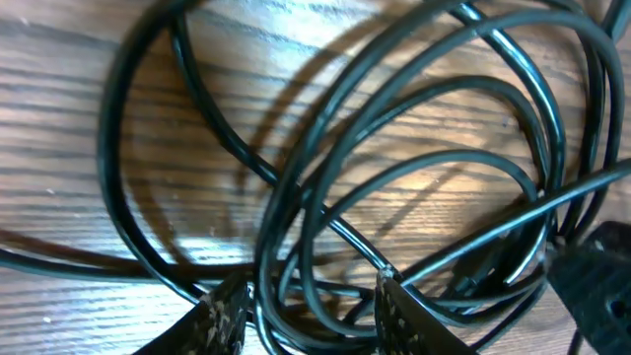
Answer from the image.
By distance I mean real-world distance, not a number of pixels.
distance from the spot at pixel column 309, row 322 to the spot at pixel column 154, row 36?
About 11.3 cm.
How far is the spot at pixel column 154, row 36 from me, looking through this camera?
About 8.2 cm.
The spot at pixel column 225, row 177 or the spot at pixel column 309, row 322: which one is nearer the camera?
The spot at pixel column 225, row 177.
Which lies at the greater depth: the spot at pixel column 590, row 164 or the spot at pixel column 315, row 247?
The spot at pixel column 590, row 164.
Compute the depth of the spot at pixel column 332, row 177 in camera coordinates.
About 10.1 cm.
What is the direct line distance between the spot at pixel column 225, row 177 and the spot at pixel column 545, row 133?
About 12.8 cm.
